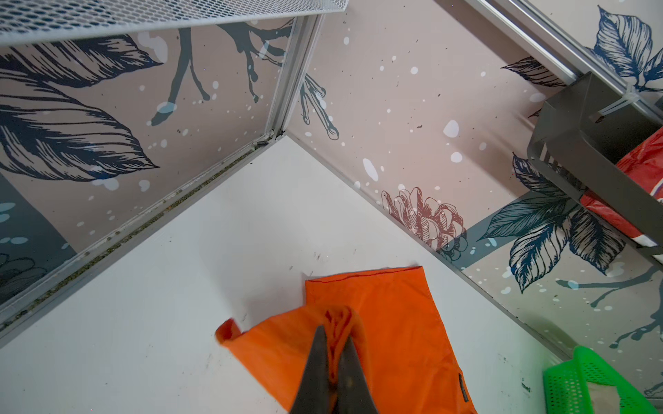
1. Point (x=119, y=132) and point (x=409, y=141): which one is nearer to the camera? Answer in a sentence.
That's point (x=119, y=132).
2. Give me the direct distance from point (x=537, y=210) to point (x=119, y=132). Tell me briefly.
~74.2 cm
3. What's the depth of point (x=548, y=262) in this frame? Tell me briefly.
Looks like 54.6 cm.
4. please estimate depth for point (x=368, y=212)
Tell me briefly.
59.3 cm from the camera.
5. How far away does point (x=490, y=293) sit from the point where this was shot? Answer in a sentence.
The camera is 65.8 cm from point (x=490, y=293).
